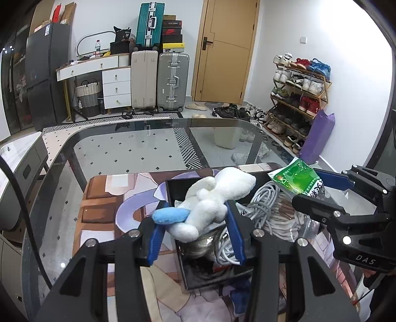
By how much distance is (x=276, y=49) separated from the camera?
1442 mm

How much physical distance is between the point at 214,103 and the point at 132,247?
2481 millimetres

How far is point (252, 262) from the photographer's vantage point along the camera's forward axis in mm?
64

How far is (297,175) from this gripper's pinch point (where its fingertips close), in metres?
0.109

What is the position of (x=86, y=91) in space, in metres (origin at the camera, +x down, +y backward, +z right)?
(-0.879, -1.296, -1.329)

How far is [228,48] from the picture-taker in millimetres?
1773

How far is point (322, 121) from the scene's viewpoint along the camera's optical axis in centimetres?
95.2

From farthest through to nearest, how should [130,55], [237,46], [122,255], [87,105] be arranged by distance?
[237,46]
[87,105]
[130,55]
[122,255]

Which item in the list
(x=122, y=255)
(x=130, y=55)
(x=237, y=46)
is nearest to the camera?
(x=122, y=255)

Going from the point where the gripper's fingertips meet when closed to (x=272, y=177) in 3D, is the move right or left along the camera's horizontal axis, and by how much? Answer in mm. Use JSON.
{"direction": "right", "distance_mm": 77}

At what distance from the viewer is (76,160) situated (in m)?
0.366

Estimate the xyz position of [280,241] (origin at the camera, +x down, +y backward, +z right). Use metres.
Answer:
(0.044, -0.070, 0.048)

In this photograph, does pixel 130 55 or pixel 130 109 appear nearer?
pixel 130 55

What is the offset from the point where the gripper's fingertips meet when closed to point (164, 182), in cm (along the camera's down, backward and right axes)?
(-0.4, -13.2, -5.7)

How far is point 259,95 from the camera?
2.034 metres

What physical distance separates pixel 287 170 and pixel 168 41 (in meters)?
1.876

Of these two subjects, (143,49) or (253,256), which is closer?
(253,256)

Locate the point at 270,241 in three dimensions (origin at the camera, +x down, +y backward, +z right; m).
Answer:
(0.041, -0.067, 0.040)

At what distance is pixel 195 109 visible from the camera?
193.2 centimetres

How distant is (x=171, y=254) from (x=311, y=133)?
148.7cm

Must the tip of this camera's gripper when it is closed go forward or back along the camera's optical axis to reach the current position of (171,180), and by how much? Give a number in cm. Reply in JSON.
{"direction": "forward", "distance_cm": 3.4}

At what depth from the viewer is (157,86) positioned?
1.550 metres

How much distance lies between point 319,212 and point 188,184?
0.141 m

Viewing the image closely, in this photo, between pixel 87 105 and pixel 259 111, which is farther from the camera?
pixel 259 111

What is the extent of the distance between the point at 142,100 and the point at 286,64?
1.700 m

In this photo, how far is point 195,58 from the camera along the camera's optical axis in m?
1.796

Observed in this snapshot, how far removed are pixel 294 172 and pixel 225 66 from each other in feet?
7.921
